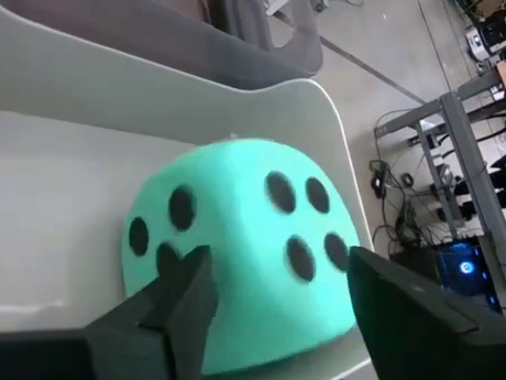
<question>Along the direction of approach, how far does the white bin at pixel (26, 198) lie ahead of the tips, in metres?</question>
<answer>0.040 meters</answer>
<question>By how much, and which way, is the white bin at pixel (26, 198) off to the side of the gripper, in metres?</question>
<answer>0.102 meters to the left</answer>
